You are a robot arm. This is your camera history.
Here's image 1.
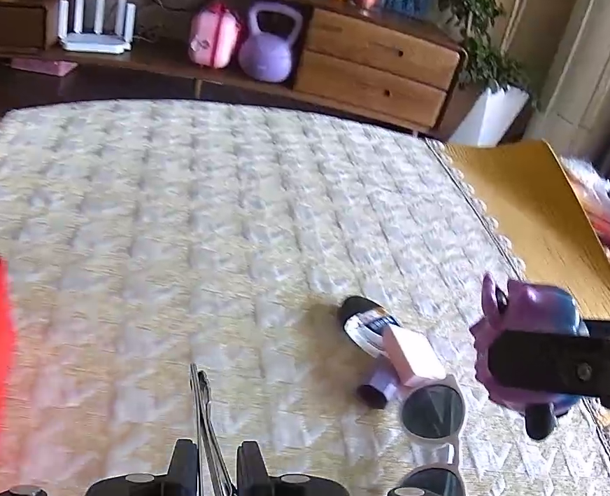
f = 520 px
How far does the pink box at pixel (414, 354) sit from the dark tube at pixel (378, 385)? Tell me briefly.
Close to 3.6 cm.
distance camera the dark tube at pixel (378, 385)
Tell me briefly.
Its depth is about 30.5 cm.
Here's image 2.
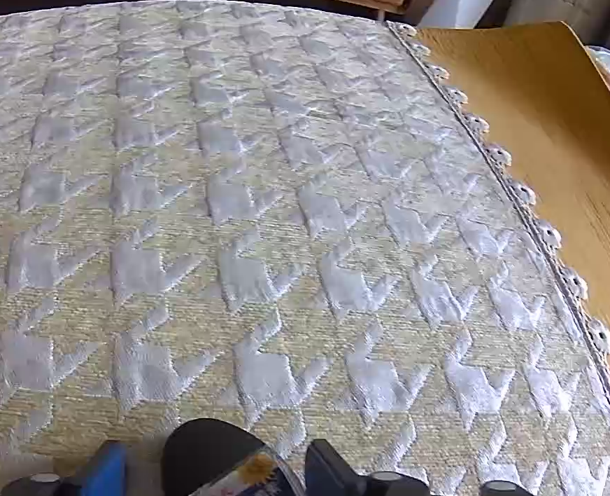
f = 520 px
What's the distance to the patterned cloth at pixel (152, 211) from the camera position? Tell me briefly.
Maybe 22.4 cm.
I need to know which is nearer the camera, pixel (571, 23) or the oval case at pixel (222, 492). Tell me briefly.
Looks like the oval case at pixel (222, 492).
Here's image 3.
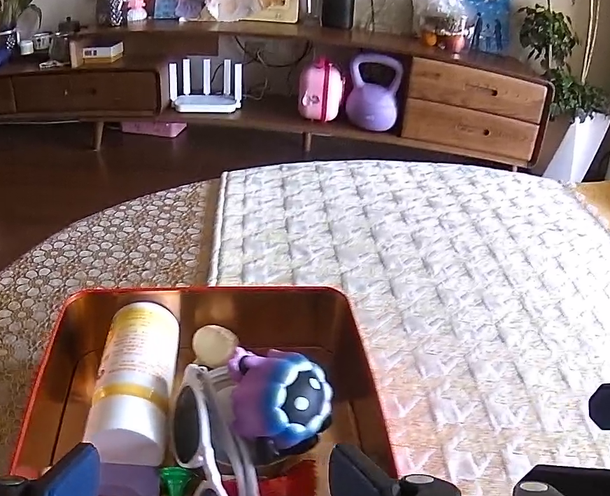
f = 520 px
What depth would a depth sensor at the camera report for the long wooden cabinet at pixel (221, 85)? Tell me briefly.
Somewhere near 188.7 cm.
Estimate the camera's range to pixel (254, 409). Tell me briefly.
Its depth is about 24.6 cm.
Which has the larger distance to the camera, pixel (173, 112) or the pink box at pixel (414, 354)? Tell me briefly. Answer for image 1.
Pixel (173, 112) lies farther out.
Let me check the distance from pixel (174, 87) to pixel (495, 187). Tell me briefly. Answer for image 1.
Roughly 150.2 cm.
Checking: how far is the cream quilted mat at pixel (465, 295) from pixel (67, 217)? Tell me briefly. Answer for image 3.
About 134.6 cm.
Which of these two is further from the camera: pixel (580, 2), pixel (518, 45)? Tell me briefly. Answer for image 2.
Pixel (580, 2) is more distant.
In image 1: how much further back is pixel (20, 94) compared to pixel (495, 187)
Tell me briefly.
Close to 94.2 cm.
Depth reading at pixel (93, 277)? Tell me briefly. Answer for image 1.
About 33.0 cm from the camera.
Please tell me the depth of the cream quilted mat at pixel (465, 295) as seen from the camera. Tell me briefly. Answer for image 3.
46.4 cm or so.
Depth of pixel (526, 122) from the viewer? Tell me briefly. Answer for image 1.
Maybe 184.8 cm.
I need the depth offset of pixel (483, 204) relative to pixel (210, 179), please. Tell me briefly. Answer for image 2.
Estimated 4.7 cm.
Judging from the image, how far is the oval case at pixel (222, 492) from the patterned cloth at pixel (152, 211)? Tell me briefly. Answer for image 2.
I'd say 13.0 cm.
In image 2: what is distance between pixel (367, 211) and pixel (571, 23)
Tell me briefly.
155.6 cm or so.
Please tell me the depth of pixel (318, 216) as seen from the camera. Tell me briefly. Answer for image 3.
55.2 cm.
